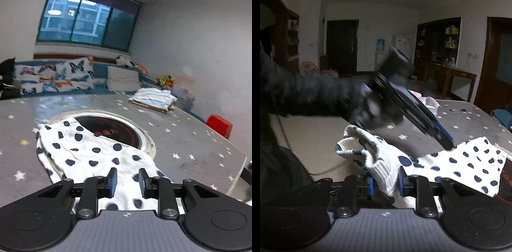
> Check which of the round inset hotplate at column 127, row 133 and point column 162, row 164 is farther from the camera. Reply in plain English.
Of the pair the round inset hotplate at column 127, row 133 and point column 162, row 164, the one farther out is the round inset hotplate at column 127, row 133.
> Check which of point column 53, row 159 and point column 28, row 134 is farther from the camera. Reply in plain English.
Of the pair point column 53, row 159 and point column 28, row 134, the one farther out is point column 28, row 134.
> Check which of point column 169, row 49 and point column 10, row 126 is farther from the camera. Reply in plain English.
Of the pair point column 169, row 49 and point column 10, row 126, the one farther out is point column 169, row 49.
